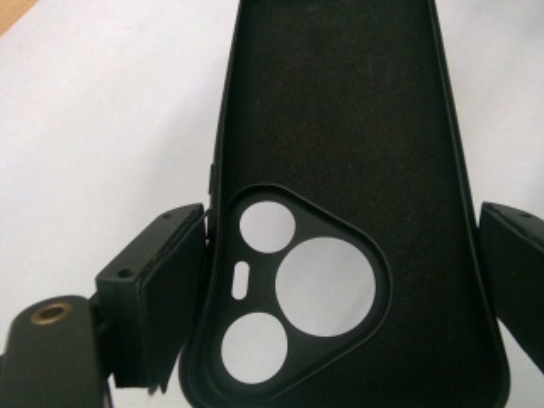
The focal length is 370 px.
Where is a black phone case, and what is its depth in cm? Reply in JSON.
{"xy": [339, 141], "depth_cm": 10.5}
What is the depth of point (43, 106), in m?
0.288
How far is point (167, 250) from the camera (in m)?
0.074
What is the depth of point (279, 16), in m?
0.147
